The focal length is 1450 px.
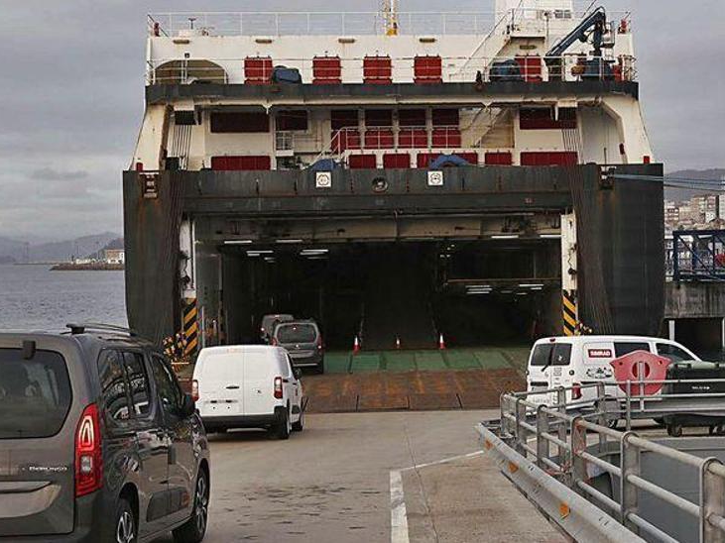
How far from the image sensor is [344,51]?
41.8 metres

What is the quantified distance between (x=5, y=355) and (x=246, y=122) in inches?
1242

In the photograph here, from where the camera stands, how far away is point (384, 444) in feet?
73.9

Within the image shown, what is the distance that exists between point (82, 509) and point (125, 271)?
86.6 feet

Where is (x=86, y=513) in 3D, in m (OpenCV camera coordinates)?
(-1.69, 1.49, 9.03)

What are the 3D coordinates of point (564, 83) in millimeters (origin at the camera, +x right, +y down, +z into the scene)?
(5252, -4884, 37522)

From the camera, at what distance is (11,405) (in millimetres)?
9090

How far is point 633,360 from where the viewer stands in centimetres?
2409

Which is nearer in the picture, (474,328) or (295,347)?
(295,347)

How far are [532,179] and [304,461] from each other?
16.6 metres

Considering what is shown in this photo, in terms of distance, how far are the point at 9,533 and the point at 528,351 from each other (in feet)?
108

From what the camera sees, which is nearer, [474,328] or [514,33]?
[514,33]

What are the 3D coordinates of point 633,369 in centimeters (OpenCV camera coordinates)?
(453, 164, 2415)

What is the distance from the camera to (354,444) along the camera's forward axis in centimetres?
2265

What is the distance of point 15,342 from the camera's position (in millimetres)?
9128

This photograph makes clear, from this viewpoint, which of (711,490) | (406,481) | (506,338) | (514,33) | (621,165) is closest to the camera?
(711,490)

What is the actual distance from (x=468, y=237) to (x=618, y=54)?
6879 millimetres

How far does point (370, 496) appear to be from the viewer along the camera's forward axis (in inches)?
612

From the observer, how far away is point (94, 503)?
29.8 feet

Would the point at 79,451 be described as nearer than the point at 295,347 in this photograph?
Yes

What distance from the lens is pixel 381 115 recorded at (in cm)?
4056

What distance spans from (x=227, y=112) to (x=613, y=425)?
20016 mm

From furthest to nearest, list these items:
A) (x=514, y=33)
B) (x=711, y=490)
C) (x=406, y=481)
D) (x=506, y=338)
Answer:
(x=506, y=338), (x=514, y=33), (x=406, y=481), (x=711, y=490)
